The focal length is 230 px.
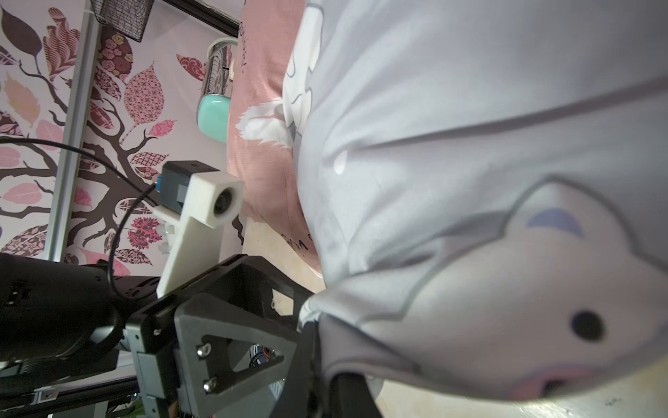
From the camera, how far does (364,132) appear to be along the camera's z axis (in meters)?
0.087

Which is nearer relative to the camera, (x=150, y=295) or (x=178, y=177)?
(x=178, y=177)

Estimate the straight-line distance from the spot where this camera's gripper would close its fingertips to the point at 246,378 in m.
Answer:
0.086

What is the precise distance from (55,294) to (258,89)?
0.279m

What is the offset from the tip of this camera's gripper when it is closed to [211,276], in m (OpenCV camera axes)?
(-0.091, 0.001, 0.086)

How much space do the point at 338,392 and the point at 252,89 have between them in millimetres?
353

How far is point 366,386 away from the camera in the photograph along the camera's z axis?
68mm

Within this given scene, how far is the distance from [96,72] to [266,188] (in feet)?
2.115

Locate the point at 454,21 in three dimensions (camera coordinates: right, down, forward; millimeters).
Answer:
(35, -47, 64)

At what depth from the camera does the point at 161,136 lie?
680 millimetres

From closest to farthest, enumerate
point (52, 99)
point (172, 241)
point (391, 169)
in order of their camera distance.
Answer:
1. point (391, 169)
2. point (172, 241)
3. point (52, 99)

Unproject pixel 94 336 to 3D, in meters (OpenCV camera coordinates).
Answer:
(-0.163, 0.086, 0.164)

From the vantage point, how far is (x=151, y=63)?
0.656m

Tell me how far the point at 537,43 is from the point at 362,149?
0.169 feet

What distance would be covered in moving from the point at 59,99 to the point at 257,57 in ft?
1.914

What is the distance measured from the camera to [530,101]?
0.056 meters

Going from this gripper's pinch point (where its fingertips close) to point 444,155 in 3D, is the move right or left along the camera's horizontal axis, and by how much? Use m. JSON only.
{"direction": "right", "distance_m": 0.031}

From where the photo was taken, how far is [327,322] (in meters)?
0.084

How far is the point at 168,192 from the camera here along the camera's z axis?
16.1 cm

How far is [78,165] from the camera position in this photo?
57.0cm

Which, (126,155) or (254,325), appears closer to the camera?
(254,325)

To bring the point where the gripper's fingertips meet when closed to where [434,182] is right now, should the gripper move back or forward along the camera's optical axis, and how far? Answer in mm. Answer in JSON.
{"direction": "back", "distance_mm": 29}

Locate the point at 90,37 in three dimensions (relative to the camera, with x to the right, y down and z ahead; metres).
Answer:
(-0.572, -0.375, 0.563)

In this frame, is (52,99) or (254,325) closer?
(254,325)

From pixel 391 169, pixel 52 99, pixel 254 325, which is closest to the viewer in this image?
pixel 391 169

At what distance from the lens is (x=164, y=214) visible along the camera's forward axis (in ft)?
0.530

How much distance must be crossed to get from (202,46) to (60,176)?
49.9 centimetres
